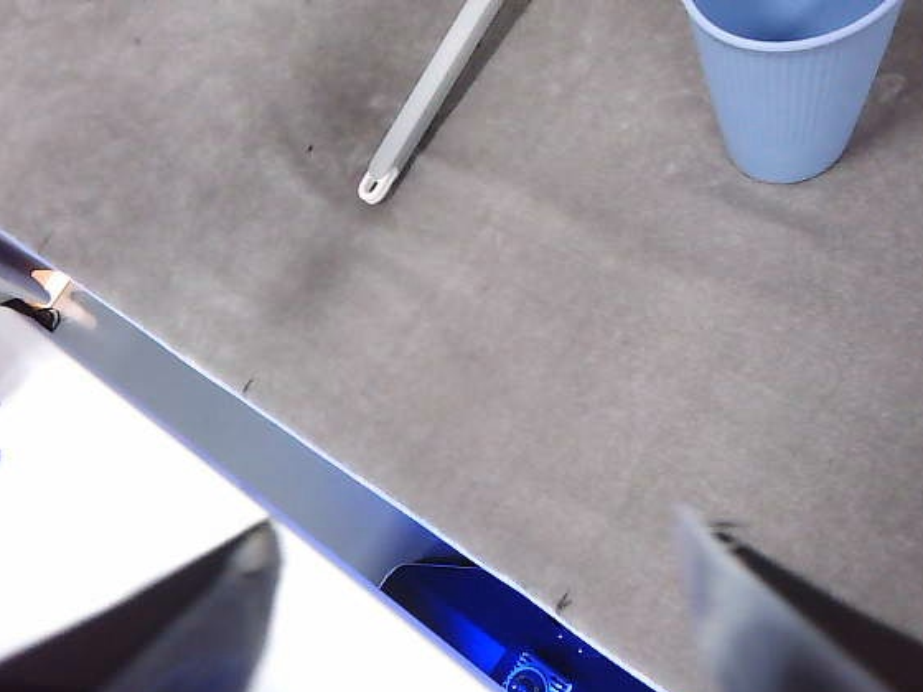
Query: What left-right and up-down translation of the end effector aligns it with the ribbed blue cup, leaving depth alone (cm)? Roughly is fine.
Result: 11 cm to the right, 9 cm up
Query: Need depth of the ribbed blue cup from the camera. (Unit: cm) Roughly is fine.
Result: 28 cm
